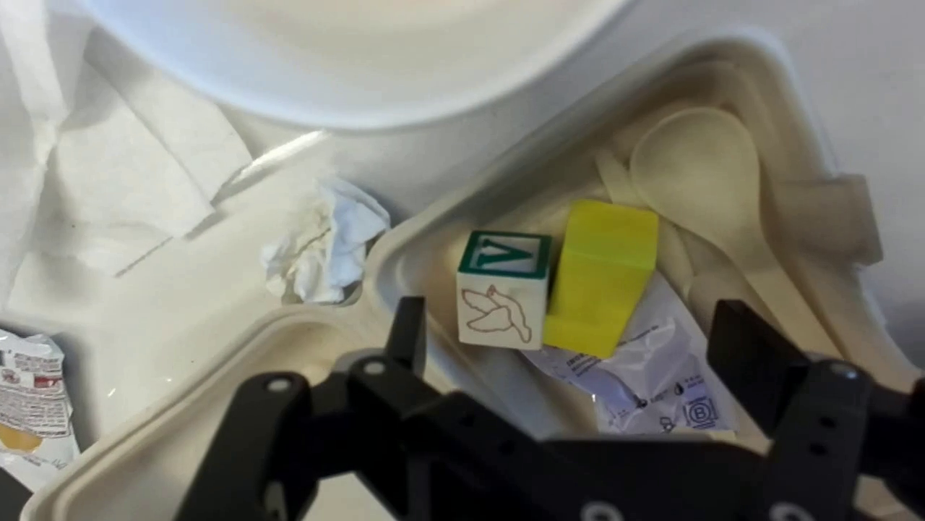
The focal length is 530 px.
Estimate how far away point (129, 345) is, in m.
0.251
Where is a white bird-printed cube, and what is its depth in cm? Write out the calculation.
Pixel: (502, 273)
Edge pixels: (496, 346), (507, 232)
Size in the image = √((507 - 496)² + (346 - 232)²) = 115 px
Real size ≈ 3.8 cm
Distance = focal length · real size / size in the image = 530 · 3.8 / 115 = 17.5 cm
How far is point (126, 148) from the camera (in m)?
0.197
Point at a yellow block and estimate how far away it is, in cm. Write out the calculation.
Pixel: (611, 232)
Edge pixels: (586, 353), (619, 206)
Size in the image = √((619 - 586)² + (353 - 206)²) = 151 px
Real size ≈ 5.1 cm
Distance = focal length · real size / size in the image = 530 · 5.1 / 151 = 17.9 cm
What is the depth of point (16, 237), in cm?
19.9
